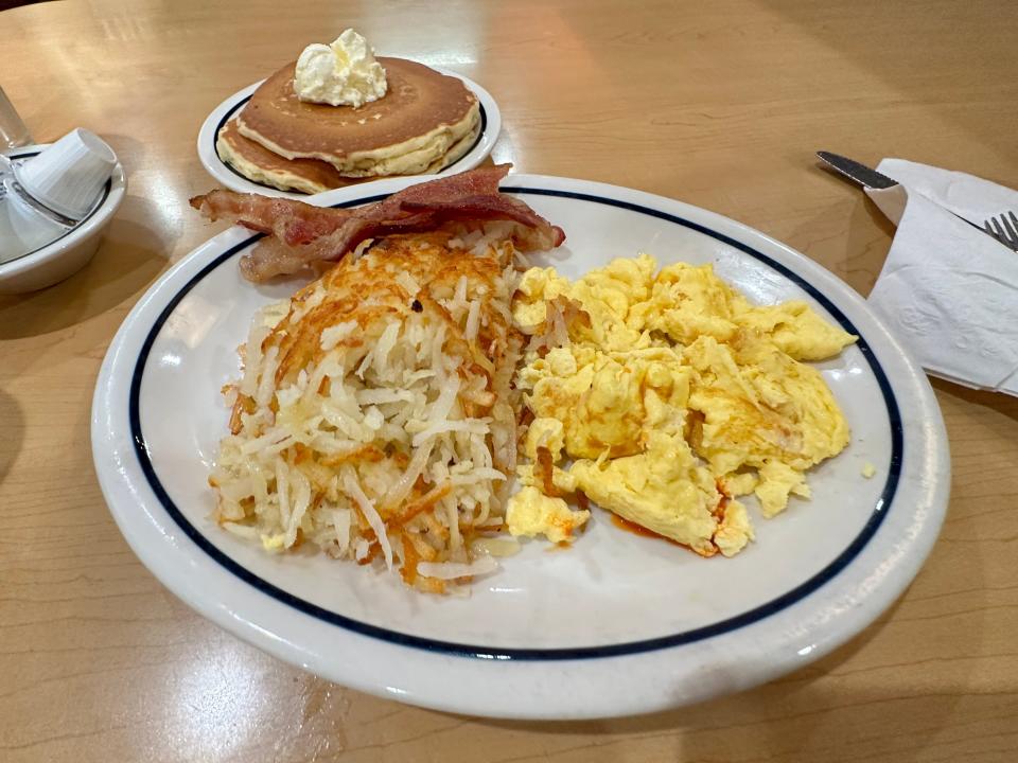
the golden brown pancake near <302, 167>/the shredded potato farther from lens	the golden brown pancake
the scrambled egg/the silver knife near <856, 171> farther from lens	the silver knife
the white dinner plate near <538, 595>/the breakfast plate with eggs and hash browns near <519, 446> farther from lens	the breakfast plate with eggs and hash browns
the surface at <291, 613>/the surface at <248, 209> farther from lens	the surface at <248, 209>
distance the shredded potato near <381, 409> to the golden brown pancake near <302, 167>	18 cm
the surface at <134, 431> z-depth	26 cm
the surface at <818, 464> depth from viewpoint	27 cm
